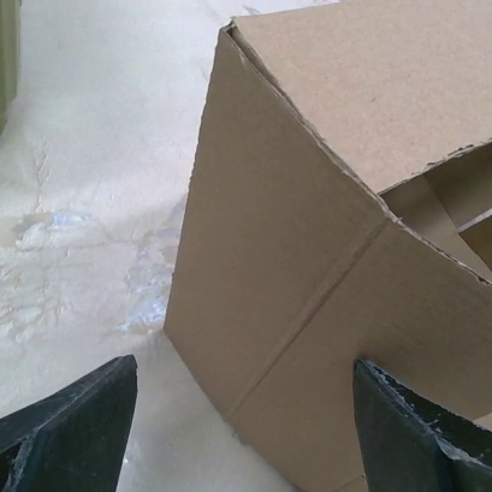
How much reach is still needed along the approach axis to get level with the box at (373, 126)? Give it in centimetres. Use a full sentence.
Answer:
Counting only the direction the gripper points, the box is ahead of the jaw tips by 2.8cm.
Sighting down the gripper, is the box within 4cm of that line? Answer yes or no.
Answer:
no
